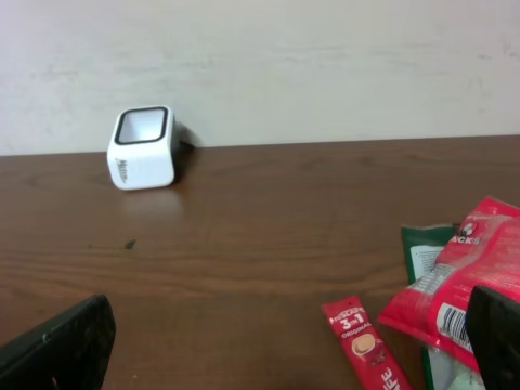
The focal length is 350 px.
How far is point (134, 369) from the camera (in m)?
0.267
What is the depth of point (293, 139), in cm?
61.9
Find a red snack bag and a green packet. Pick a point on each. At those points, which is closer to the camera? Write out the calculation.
Red snack bag: pixel (349, 314), depth ≈ 28.8 cm
Green packet: pixel (424, 239), depth ≈ 37.0 cm
Compare the depths: 28.8 < 37.0
Closer: red snack bag
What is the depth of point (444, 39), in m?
0.528
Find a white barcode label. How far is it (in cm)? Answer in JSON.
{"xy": [451, 314], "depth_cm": 23.1}
